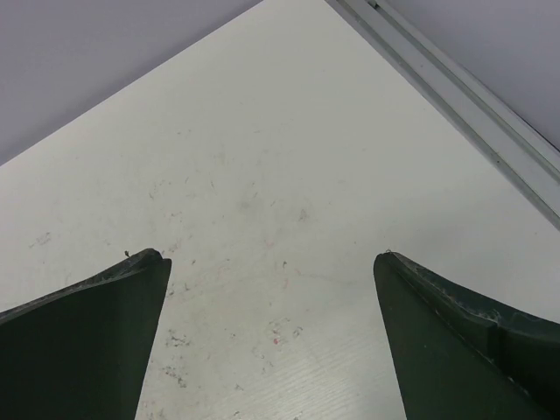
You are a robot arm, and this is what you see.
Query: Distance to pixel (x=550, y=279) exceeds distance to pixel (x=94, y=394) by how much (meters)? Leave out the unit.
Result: 0.213
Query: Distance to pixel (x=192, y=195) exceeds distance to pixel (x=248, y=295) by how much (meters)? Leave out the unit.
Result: 0.084
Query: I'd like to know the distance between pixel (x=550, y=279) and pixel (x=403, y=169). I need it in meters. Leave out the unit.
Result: 0.158
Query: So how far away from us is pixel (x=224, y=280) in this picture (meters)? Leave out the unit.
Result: 0.397
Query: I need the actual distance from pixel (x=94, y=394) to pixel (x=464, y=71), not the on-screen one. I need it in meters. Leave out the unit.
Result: 0.483
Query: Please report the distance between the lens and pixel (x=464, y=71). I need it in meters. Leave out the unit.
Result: 0.441
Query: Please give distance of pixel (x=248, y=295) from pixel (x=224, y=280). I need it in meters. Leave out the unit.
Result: 0.033
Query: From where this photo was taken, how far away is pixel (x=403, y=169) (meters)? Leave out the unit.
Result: 0.388
